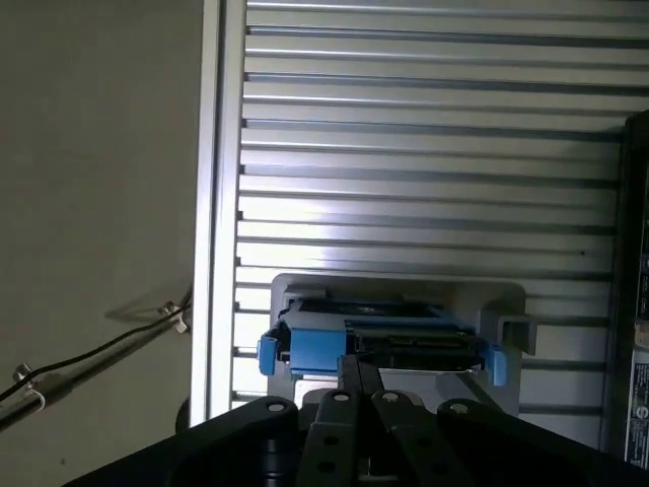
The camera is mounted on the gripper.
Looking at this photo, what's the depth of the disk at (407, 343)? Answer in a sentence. The disk at (407, 343) has a depth from the camera of 197 millimeters.
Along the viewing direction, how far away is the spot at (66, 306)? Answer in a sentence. The spot at (66, 306) has a depth from the camera of 1166 millimeters.
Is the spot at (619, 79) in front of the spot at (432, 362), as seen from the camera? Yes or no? No
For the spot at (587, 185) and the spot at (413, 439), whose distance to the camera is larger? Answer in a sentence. Of the spot at (587, 185) and the spot at (413, 439), the more remote from the camera is the spot at (587, 185).
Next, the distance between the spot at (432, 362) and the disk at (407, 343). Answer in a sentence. The segment joining the spot at (432, 362) and the disk at (407, 343) has a length of 15 millimeters.
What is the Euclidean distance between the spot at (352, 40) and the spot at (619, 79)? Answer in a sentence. The Euclidean distance from the spot at (352, 40) to the spot at (619, 79) measures 231 millimeters.
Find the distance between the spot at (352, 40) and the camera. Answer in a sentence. The spot at (352, 40) has a depth from the camera of 344 millimeters.
